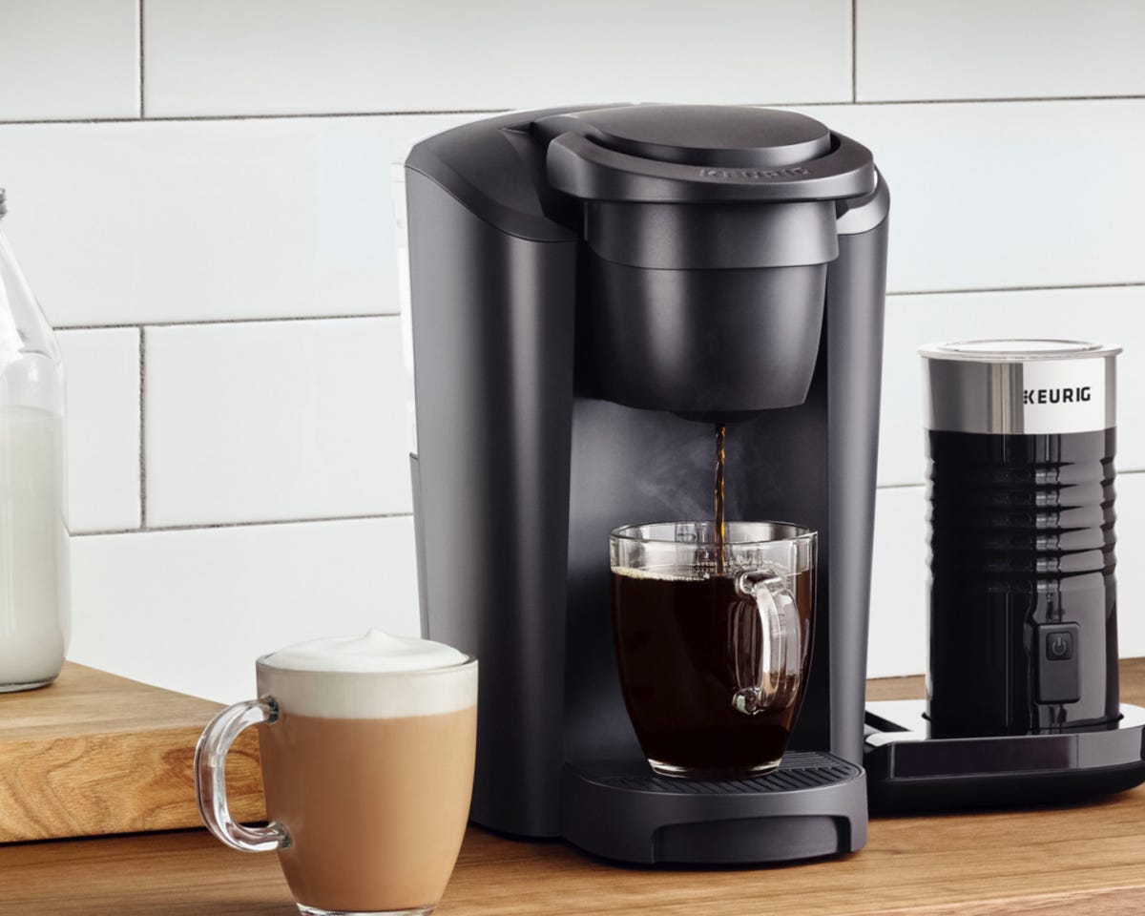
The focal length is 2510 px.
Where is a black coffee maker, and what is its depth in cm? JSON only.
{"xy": [618, 431], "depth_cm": 109.2}
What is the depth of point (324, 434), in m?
1.48
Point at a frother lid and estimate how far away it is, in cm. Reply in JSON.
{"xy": [1017, 349], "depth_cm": 116.7}
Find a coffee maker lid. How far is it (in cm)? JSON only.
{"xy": [700, 154], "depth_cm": 102.4}
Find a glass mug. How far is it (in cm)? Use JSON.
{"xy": [714, 640], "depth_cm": 103.6}
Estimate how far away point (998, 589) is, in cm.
113.8
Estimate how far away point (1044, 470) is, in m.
1.13
